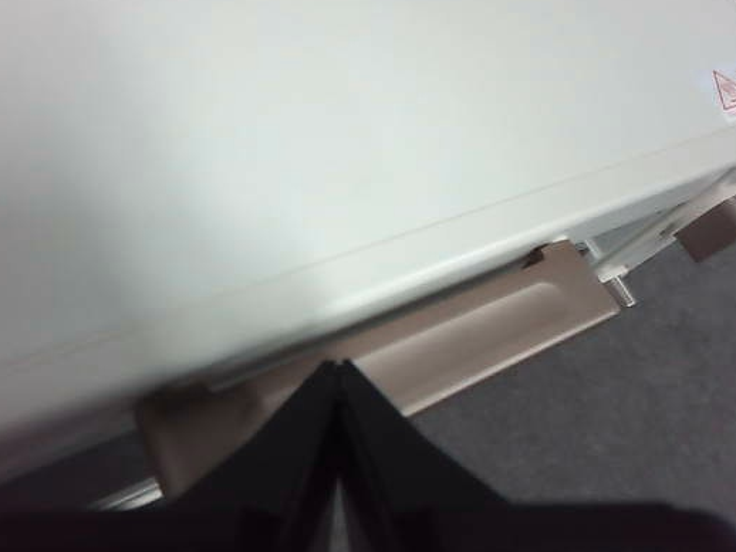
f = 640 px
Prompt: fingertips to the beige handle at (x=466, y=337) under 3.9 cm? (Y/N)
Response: N

